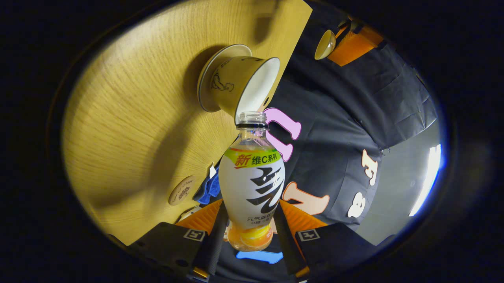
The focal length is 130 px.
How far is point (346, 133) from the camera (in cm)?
79.8
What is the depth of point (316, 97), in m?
0.68
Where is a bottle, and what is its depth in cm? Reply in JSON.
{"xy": [252, 169], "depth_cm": 9.0}
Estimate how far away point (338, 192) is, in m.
0.62
